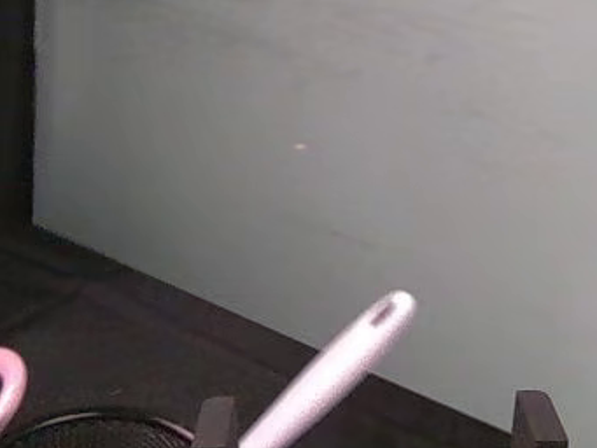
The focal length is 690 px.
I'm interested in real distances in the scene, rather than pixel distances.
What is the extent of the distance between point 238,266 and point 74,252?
1.114ft

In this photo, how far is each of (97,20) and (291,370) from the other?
0.588 m

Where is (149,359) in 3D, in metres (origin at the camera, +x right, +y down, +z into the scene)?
(-0.097, 0.088, 0.464)

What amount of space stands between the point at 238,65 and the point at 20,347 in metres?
0.442

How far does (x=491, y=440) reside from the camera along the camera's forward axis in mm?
444

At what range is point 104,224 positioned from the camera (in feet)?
3.165

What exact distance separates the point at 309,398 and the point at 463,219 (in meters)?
0.546

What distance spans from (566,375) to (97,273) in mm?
497

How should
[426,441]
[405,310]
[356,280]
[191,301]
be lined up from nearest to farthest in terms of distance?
[405,310] < [426,441] < [191,301] < [356,280]

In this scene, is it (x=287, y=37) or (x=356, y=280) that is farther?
(x=356, y=280)

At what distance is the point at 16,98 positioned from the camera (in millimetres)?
909

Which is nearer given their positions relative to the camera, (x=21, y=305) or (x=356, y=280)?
(x=21, y=305)

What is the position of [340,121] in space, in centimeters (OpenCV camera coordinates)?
(4.7, -11.4, 75.9)

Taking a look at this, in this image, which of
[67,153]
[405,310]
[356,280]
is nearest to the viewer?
[405,310]

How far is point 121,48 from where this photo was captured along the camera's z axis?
863 mm

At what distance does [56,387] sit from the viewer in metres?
0.430

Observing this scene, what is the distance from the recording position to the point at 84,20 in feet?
2.878

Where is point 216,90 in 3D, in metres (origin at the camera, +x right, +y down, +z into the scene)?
(-0.098, -0.161, 0.819)

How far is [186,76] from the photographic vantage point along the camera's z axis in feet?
2.728

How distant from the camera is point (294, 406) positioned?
219 millimetres

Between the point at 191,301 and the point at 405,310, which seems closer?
the point at 405,310

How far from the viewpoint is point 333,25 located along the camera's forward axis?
2.388 feet

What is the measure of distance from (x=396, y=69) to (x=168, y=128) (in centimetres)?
31.0
